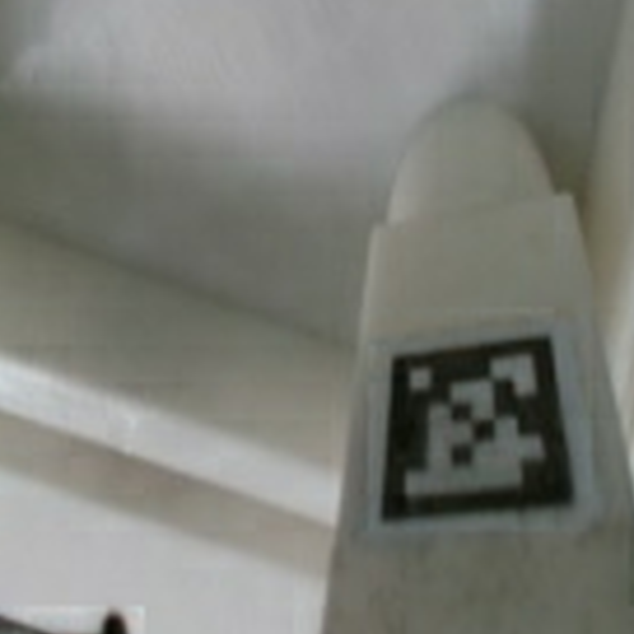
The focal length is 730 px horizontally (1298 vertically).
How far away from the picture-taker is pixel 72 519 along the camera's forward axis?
14.5cm

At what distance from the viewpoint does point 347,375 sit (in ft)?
0.484

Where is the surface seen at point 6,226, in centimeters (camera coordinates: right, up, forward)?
(-6.3, 1.0, 15.5)

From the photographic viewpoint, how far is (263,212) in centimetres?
14.8

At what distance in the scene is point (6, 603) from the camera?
154mm

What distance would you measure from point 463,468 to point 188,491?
0.073 metres

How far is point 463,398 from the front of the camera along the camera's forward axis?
88mm

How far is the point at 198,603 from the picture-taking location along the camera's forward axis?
147 mm

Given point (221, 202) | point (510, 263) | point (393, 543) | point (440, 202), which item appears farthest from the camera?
point (221, 202)

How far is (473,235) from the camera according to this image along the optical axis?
10.8 centimetres

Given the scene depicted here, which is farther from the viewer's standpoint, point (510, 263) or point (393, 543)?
point (510, 263)

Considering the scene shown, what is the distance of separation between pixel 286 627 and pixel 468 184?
0.061m

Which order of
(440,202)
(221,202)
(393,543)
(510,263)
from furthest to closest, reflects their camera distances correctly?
(221,202) → (440,202) → (510,263) → (393,543)

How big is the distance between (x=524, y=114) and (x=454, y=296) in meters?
0.044

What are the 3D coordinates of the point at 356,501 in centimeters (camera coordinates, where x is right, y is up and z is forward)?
(0.4, -1.2, 8.2)

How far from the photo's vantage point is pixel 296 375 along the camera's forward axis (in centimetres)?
14.5

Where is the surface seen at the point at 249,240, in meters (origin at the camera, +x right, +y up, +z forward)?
(-0.014, 0.009, 0.150)

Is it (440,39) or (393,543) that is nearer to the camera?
(393,543)

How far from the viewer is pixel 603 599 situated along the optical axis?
0.067m

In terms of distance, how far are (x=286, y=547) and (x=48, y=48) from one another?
0.229ft

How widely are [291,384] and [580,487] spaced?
2.94 inches

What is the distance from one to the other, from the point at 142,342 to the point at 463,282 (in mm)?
67

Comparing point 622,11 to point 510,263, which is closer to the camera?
point 510,263
